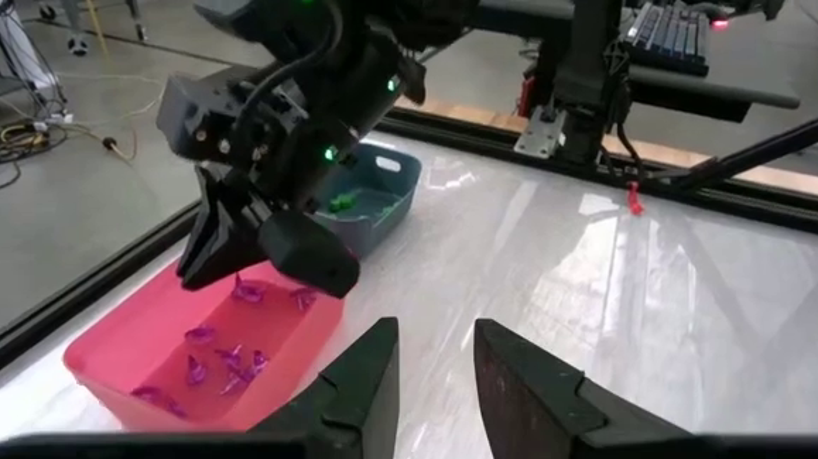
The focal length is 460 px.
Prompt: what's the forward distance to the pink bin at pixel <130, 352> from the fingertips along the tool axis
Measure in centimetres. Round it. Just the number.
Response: 19

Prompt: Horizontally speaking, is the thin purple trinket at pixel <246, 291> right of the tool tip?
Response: no

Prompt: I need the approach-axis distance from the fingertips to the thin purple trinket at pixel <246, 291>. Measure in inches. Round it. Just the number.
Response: 11

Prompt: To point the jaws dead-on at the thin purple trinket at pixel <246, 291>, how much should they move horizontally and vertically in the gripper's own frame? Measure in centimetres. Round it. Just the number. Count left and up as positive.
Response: (15, -12)

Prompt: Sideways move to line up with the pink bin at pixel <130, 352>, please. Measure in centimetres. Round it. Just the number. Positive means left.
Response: 21

